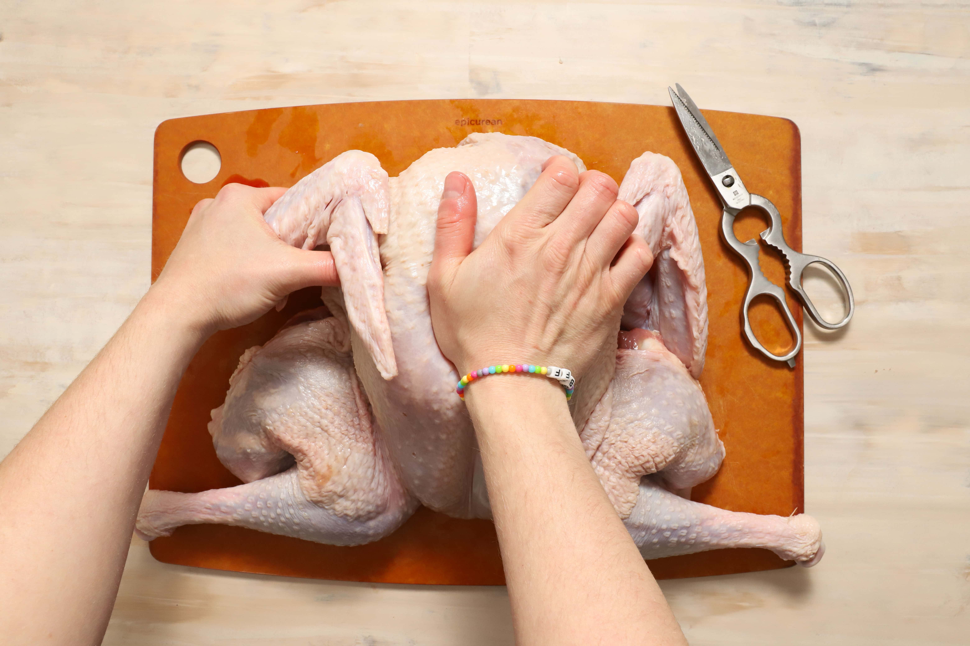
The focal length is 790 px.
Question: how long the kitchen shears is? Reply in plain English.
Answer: 21.3 centimetres end to end.

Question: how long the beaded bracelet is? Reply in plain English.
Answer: 5.9 centimetres end to end.

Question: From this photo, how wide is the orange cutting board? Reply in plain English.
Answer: It's about 48.2 centimetres across.

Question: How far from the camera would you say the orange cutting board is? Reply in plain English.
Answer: The camera is 58.8 centimetres from the orange cutting board.

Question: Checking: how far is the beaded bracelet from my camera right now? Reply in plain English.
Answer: Roughly 41.9 centimetres.

